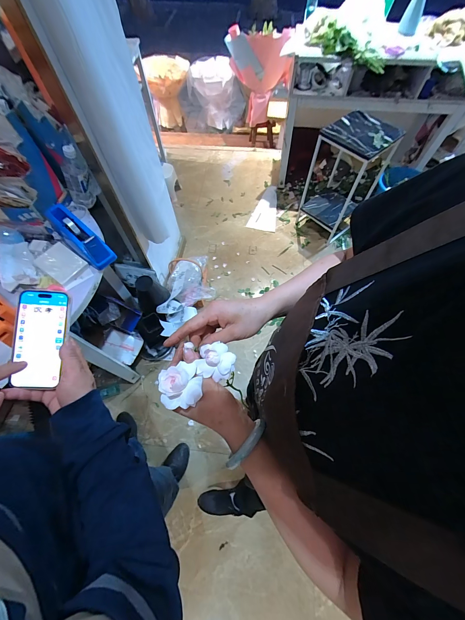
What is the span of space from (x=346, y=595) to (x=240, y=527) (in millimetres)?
1000

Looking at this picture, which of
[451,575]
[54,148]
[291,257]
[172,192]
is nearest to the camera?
[451,575]

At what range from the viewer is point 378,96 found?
54.35 inches

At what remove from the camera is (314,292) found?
30.0 cm

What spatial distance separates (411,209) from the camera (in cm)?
23.9

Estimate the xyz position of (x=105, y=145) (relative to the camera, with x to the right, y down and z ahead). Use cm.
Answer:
(-38.4, -49.7, 75.9)

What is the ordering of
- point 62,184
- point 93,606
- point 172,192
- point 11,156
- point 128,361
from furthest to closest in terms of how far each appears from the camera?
1. point 172,192
2. point 128,361
3. point 62,184
4. point 11,156
5. point 93,606

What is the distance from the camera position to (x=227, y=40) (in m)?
1.859

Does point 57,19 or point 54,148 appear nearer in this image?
point 57,19

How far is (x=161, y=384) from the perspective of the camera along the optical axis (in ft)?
0.948

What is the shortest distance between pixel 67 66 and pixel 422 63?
5.435 ft

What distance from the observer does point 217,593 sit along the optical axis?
93.9 cm

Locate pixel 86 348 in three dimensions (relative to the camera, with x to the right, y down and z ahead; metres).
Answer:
(-0.526, 0.138, 0.909)

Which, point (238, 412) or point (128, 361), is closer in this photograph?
point (238, 412)

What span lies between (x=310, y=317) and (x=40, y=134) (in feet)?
3.142

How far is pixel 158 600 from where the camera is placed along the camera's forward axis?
0.808ft

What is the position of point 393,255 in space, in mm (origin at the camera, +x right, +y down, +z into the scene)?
(148, -50, 232)

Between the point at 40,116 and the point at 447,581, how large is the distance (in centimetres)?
115.7

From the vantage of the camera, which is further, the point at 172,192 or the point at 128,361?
the point at 172,192

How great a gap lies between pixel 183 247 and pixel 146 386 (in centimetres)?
91.1

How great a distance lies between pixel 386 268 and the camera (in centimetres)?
23.2

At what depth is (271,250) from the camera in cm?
169.2

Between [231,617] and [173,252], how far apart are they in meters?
1.685
